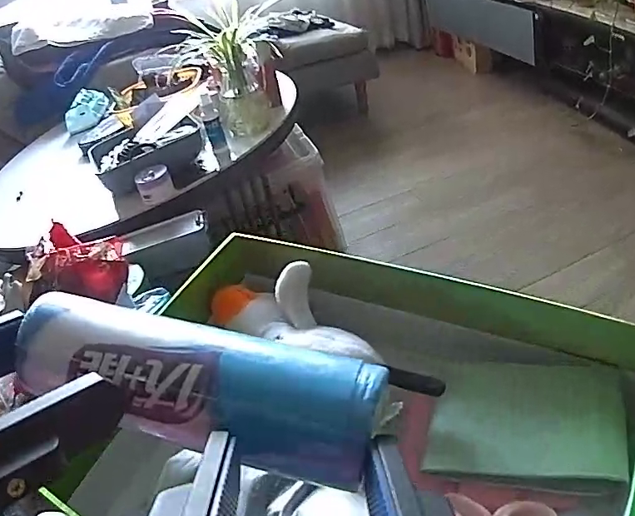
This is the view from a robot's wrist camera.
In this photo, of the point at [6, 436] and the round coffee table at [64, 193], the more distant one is the round coffee table at [64, 193].
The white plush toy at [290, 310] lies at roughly 1.0 ft from the camera.
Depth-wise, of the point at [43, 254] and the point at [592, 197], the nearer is the point at [43, 254].
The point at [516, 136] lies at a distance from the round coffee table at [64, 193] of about 4.4 ft.
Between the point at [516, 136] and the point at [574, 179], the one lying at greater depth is the point at [516, 136].
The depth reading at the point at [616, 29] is 4.1 ft.
